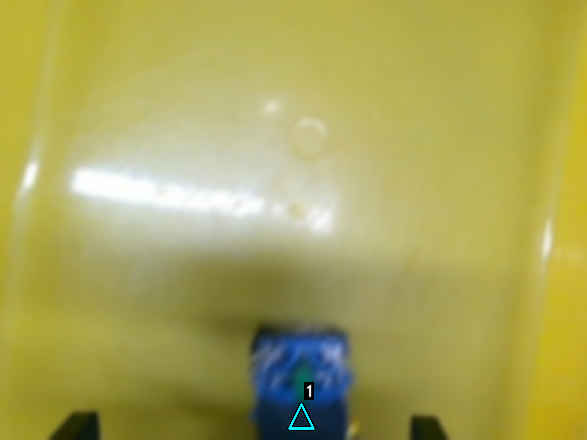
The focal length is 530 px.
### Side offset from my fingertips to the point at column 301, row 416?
1.3 cm to the right.

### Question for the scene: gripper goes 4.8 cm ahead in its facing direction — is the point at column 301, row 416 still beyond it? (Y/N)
N.

